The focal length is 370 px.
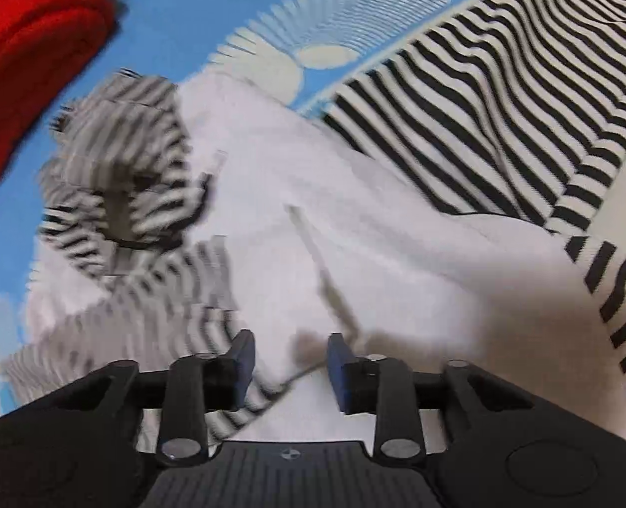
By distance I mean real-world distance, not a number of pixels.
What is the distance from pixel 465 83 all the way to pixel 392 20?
0.344 ft

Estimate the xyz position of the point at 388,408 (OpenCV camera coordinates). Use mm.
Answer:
(16, 32, 73)

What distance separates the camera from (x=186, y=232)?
0.276 metres

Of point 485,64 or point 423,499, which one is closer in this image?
point 423,499

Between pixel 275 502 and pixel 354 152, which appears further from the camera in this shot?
pixel 354 152

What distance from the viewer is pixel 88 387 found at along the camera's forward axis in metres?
0.072

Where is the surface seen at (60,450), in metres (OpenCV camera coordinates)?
(-0.043, 0.034, 0.047)

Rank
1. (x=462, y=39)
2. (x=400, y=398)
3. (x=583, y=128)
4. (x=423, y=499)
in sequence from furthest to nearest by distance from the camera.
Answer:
(x=462, y=39) → (x=583, y=128) → (x=400, y=398) → (x=423, y=499)

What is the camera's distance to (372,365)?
0.097 m

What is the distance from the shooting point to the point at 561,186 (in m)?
0.184

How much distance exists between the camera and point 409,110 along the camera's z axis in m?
0.235

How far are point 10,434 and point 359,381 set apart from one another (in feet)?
0.273

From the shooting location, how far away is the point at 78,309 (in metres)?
0.298

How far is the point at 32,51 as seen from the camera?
407 millimetres

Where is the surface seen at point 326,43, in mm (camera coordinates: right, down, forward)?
(14, -185, 289)

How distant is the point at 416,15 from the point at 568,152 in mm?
173

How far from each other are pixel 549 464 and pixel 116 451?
2.93 inches

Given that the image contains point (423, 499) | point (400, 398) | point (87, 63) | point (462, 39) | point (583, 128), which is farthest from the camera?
point (87, 63)

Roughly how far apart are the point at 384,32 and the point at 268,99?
0.116 meters

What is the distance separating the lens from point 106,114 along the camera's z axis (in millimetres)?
291

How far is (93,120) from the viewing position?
0.291 metres

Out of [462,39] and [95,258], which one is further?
[95,258]

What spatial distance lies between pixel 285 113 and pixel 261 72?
0.087 meters
